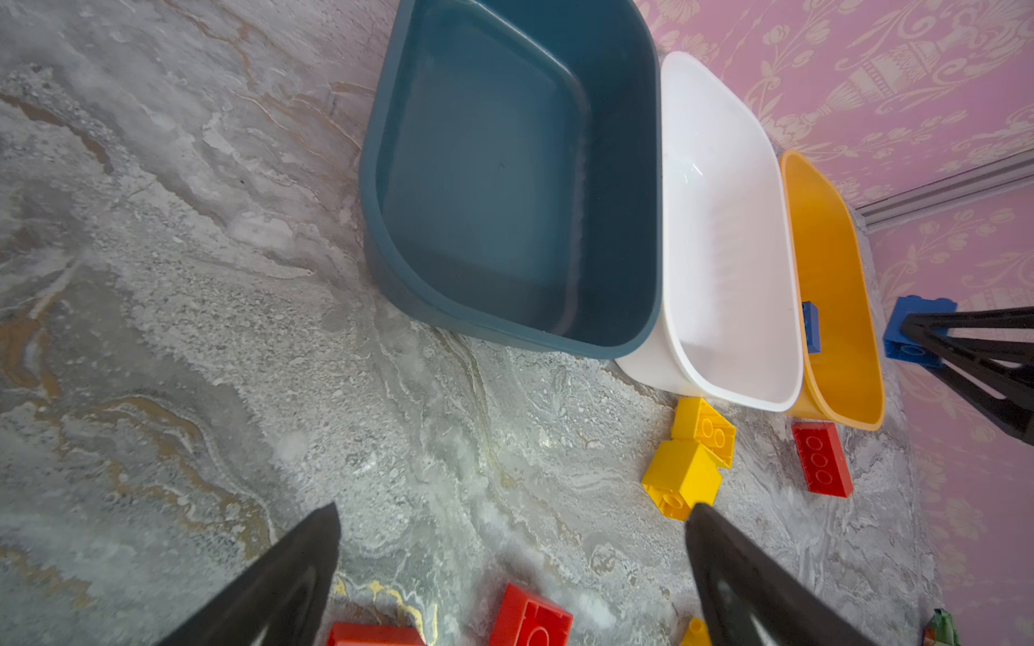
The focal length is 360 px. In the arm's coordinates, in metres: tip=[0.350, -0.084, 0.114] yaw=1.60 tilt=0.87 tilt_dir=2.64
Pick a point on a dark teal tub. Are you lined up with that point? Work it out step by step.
Dark teal tub: pixel (511, 169)
Spot straight below the gripper: (402, 474)
Offset right in the picture ≈ 0.059 m
Offset up in the picture ≈ 0.178 m
Picture right, in the arm's axes = (cos(yaw), sin(yaw)) = (cos(1.60), sin(1.60)) = (-0.029, 1.000)
Picture up, in the arm's axes = (-sin(yaw), cos(yaw)) = (-1.000, -0.029)
Move = offset right · picture right + offset up · picture up = 0.059 · (-0.029, 1.000) + 0.178 · (-1.000, -0.029) = (-0.180, 0.054) m
Goal = tip + move = (0.350, -0.084) + (-0.180, 0.054) = (0.170, -0.030) m
Length of the move = √((-0.180)² + 0.054²) = 0.188 m
Lined up (within 0.02 m)? 0.188 ≥ 0.02, so no
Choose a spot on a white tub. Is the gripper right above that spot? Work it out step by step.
White tub: pixel (723, 346)
Spot straight below the gripper: (402, 474)
Offset right in the picture ≈ 0.275 m
Offset up in the picture ≈ 0.082 m
Picture right, in the arm's axes = (cos(yaw), sin(yaw)) = (cos(1.60), sin(1.60)) = (-0.029, 1.000)
Picture up, in the arm's axes = (-sin(yaw), cos(yaw)) = (-1.000, -0.029)
Move = offset right · picture right + offset up · picture up = 0.275 · (-0.029, 1.000) + 0.082 · (-1.000, -0.029) = (-0.090, 0.273) m
Goal = tip + move = (0.350, -0.084) + (-0.090, 0.273) = (0.260, 0.189) m
Length of the move = √((-0.090)² + 0.273²) = 0.287 m
Lined up (within 0.02 m)? 0.287 ≥ 0.02, so no
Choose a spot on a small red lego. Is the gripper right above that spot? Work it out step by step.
Small red lego: pixel (816, 438)
Spot straight below the gripper: (402, 474)
Offset right in the picture ≈ 0.409 m
Offset up in the picture ≈ 0.005 m
Picture right, in the arm's axes = (cos(yaw), sin(yaw)) = (cos(1.60), sin(1.60)) = (-0.029, 1.000)
Picture up, in the arm's axes = (-sin(yaw), cos(yaw)) = (-1.000, -0.029)
Move = offset right · picture right + offset up · picture up = 0.409 · (-0.029, 1.000) + 0.005 · (-1.000, -0.029) = (-0.017, 0.409) m
Goal = tip + move = (0.350, -0.084) + (-0.017, 0.409) = (0.333, 0.325) m
Length of the move = √((-0.017)² + 0.409²) = 0.409 m
Lined up (within 0.02 m)? 0.409 ≥ 0.02, so no
